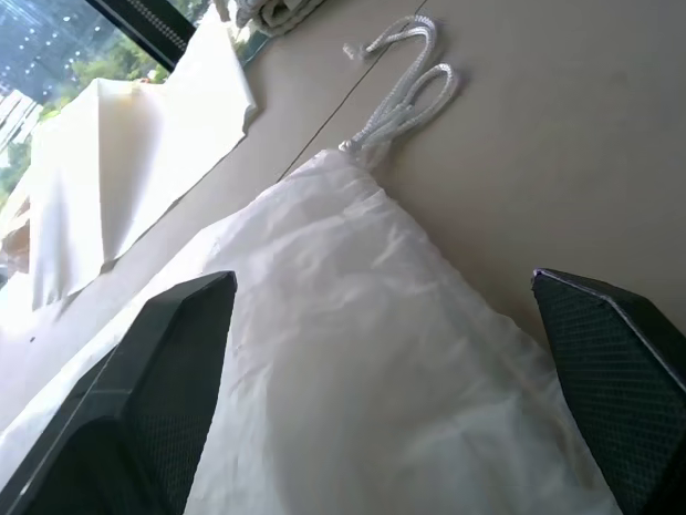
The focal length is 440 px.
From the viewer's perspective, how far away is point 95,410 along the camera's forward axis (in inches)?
2.21

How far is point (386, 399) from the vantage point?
0.103m

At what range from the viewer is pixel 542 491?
8.4 centimetres

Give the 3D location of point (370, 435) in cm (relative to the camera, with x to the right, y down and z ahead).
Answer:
(0.6, 4.1, 9.9)

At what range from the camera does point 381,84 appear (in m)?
0.227

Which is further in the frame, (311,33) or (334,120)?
(311,33)

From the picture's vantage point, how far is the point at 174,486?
2.65 inches

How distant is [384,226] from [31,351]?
40.1 cm

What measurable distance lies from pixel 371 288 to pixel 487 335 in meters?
0.035

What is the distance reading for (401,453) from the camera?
3.72 inches

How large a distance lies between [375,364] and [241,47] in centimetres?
39.2

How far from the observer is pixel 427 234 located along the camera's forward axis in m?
0.158

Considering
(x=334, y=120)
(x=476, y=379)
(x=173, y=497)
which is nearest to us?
(x=173, y=497)

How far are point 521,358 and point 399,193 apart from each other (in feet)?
0.318

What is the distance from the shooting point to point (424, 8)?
0.255 m

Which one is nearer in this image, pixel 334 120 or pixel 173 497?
pixel 173 497

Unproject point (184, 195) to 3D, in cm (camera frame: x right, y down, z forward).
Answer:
(-12.6, -4.9, 34.8)

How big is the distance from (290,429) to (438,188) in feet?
0.340

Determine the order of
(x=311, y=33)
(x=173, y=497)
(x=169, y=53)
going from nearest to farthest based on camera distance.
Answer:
(x=173, y=497), (x=311, y=33), (x=169, y=53)

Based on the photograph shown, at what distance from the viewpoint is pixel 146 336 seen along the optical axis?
66mm

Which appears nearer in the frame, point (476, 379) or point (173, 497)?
point (173, 497)

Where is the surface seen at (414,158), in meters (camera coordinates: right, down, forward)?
(0.030, -0.042, 0.185)

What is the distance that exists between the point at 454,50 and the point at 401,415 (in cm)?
17.6
